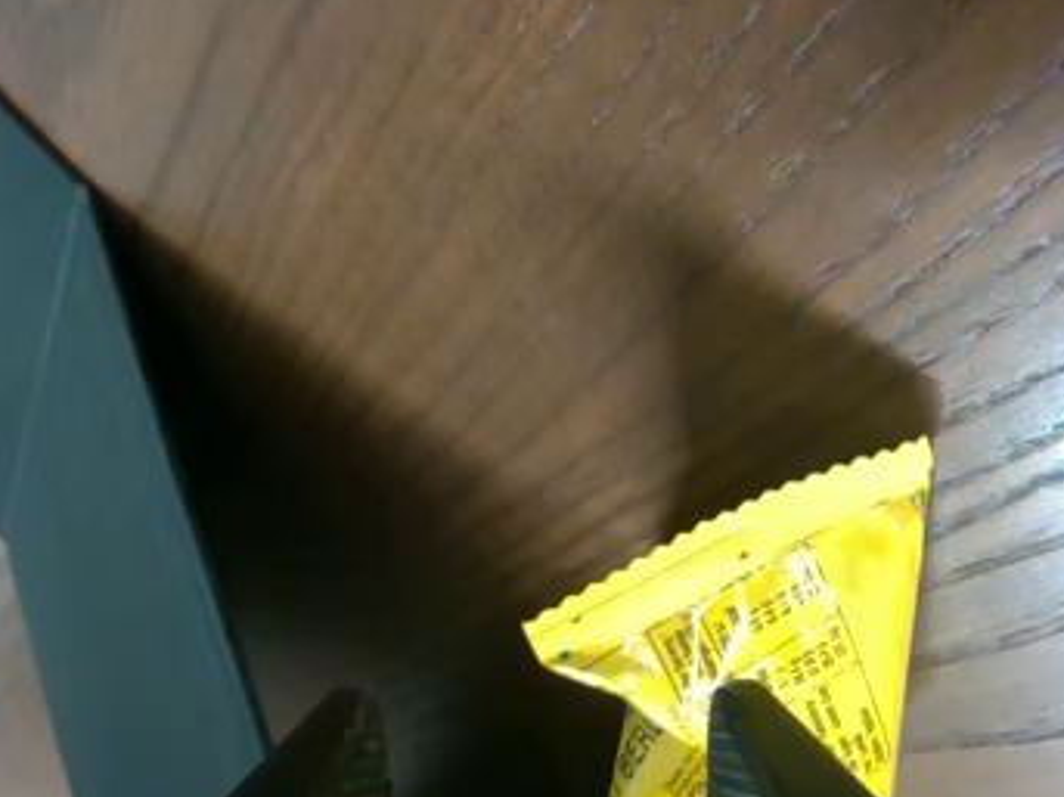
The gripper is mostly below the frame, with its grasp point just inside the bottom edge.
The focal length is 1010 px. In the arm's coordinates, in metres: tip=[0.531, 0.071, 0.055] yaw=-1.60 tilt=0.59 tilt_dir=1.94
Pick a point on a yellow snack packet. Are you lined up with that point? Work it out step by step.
Yellow snack packet: at (767, 600)
Going straight down, the gripper lands at: (707, 510)
Offset right in the image ≈ 0.010 m
Offset up in the image ≈ -0.008 m
Image right, in the arm's axes = (cos(yaw), sin(yaw)) = (cos(-1.60), sin(-1.60)) = (-0.029, -1.000)
Image up, in the arm's axes = (-sin(yaw), cos(yaw)) = (1.000, -0.029)
Move = offset right × image right + offset up × image up = 0.010 × (-0.029, -1.000) + (-0.008) × (1.000, -0.029) = (-0.008, -0.010) m
Goal = tip + move = (0.531, 0.071) + (-0.008, -0.010) = (0.523, 0.061) m
Distance to move = √((-0.008)² + (-0.010)²) = 0.013 m
Lined up (within 0.02 m)? 0.013 < 0.02, so yes
